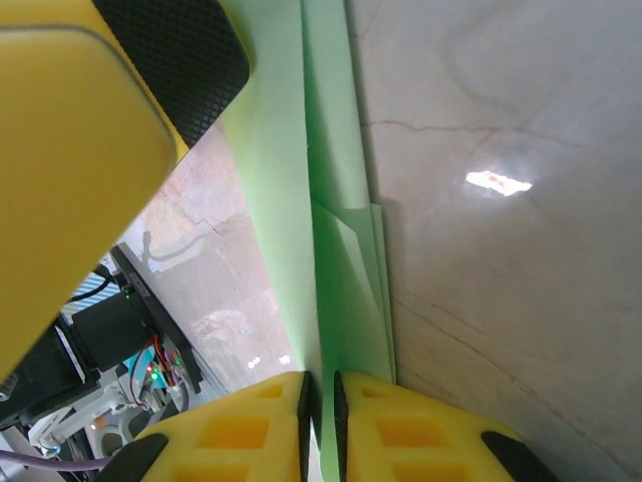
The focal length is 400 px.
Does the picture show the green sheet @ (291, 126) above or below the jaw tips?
above
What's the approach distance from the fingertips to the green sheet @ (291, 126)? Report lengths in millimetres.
7 millimetres
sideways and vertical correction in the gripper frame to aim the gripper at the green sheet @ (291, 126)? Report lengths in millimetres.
left 6 millimetres and up 60 millimetres
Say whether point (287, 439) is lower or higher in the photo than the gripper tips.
lower
